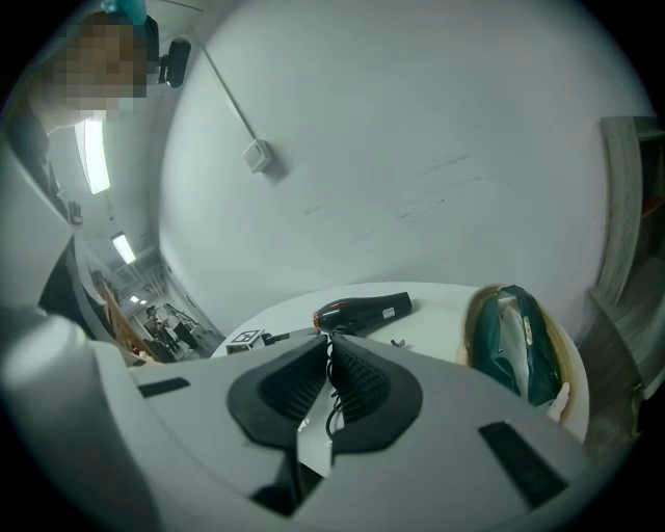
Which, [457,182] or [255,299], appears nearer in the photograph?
[457,182]

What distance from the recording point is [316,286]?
0.69 meters

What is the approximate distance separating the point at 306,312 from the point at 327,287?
13.9 cm

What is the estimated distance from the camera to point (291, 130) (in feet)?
1.29

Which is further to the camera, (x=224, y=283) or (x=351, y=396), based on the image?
(x=224, y=283)

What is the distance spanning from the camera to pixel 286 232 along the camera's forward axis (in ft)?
1.98

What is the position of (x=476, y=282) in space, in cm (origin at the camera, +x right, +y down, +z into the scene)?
(45.0, 6.3, 38.9)

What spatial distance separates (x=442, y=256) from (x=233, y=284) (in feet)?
4.22

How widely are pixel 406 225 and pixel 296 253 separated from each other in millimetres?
427

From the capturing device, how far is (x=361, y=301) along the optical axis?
0.36 metres

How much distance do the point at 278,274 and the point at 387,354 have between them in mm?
748

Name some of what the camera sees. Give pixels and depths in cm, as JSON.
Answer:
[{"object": "dryer", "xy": [364, 311], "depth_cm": 35.1}]

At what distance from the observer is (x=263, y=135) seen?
0.43 m

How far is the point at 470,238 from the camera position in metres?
0.35

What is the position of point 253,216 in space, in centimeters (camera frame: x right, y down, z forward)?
(-35.2, -20.1, 63.7)

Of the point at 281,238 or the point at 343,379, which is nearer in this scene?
the point at 343,379

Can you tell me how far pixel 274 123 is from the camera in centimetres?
39.5

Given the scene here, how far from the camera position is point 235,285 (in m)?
1.07
